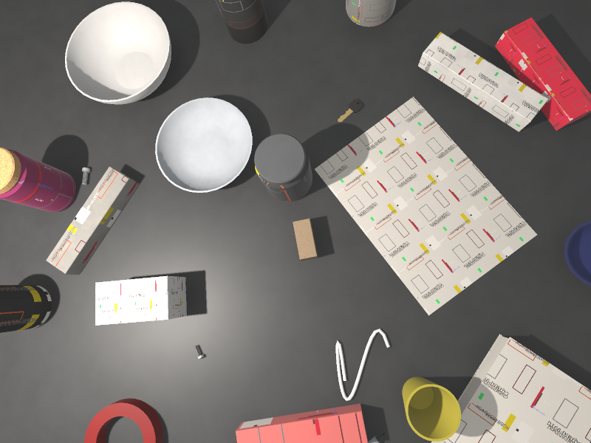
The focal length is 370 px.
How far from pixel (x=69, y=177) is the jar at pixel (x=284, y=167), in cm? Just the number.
40.9
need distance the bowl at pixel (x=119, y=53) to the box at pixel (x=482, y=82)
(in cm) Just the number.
64.7
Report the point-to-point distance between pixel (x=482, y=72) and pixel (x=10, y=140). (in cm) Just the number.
84.7
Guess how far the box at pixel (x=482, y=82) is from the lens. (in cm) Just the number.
59.1
